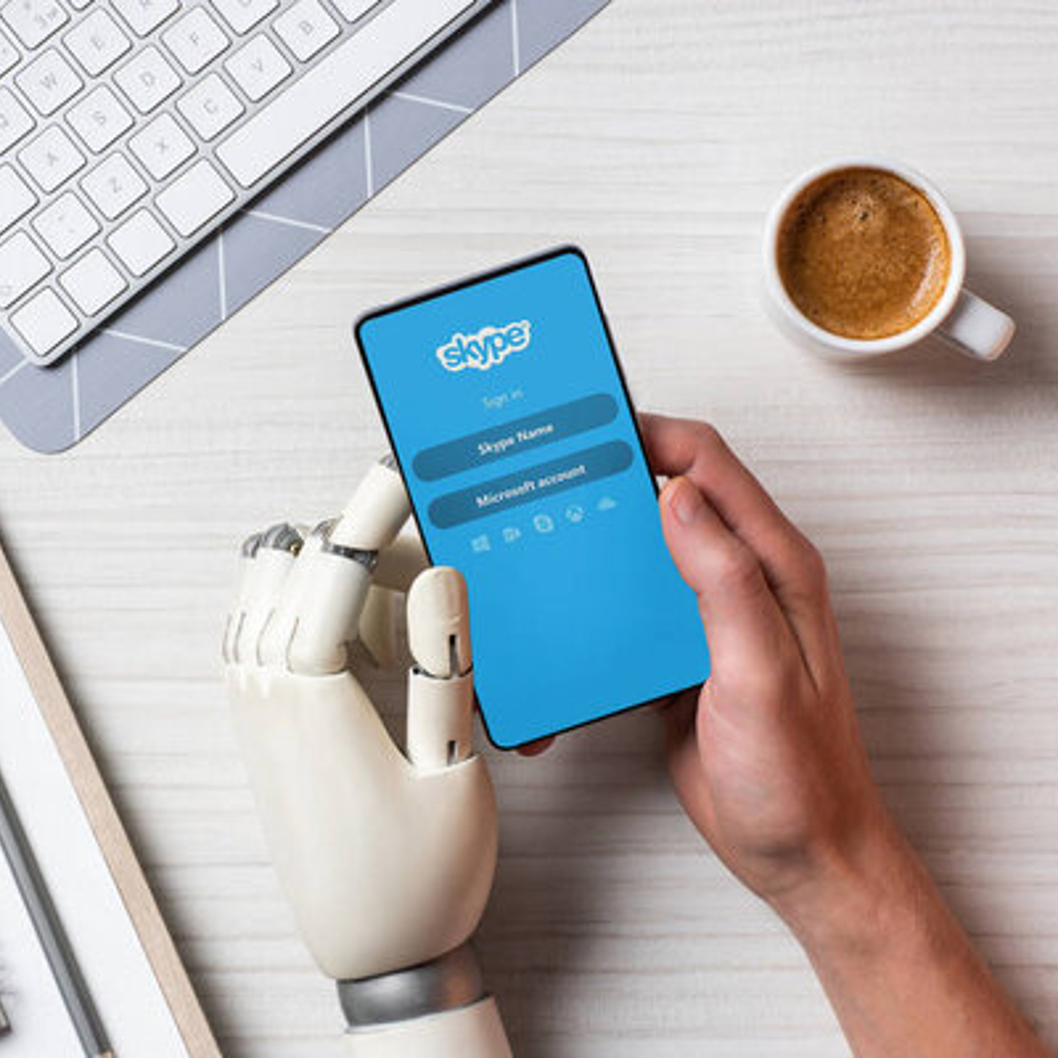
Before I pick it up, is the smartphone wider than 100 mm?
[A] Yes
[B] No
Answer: B
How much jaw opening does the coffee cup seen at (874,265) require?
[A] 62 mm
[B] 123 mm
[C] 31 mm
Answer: A
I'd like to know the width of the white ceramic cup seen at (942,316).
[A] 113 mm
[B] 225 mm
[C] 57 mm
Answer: C
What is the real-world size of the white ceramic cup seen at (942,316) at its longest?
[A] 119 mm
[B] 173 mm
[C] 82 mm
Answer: C
